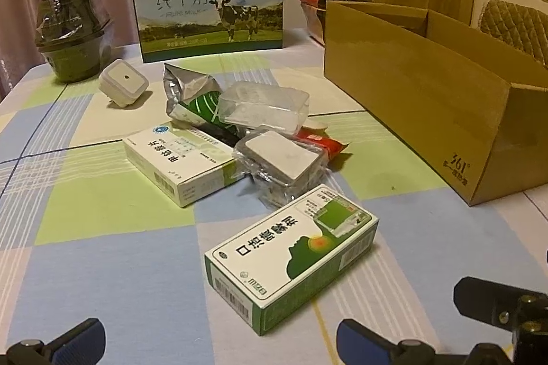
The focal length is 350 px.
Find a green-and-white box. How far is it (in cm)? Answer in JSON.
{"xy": [266, 271], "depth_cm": 20.9}
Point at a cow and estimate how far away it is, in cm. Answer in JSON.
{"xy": [232, 14], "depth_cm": 55.7}
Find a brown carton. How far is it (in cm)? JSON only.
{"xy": [485, 115], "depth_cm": 22.9}
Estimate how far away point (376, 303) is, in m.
0.22
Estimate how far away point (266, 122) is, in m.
0.34
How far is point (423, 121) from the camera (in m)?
0.32
